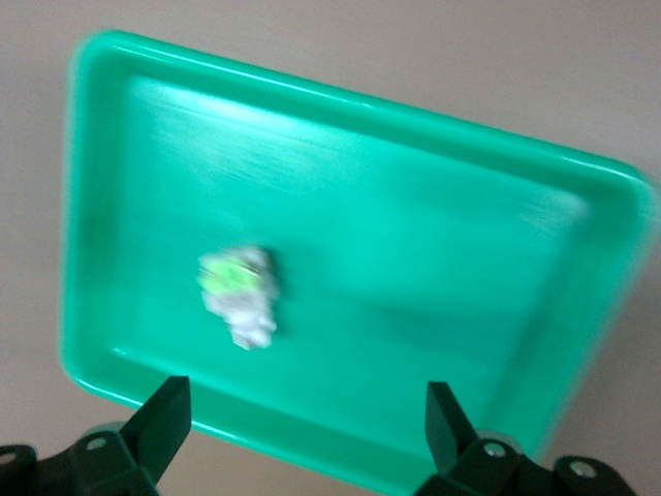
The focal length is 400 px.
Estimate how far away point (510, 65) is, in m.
0.217
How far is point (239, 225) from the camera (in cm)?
26.7
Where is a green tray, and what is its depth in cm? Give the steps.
Location: (458, 252)
Opposite edges: (66, 212), (594, 351)
Apparent size = sqrt((594 - 66)^2 + (351 - 212)^2) = 546 px
Physical size: about 33.6 cm
Distance = focal length * physical size / apparent size = 400 * 33.6 / 546 = 24.6 cm
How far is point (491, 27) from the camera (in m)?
0.214
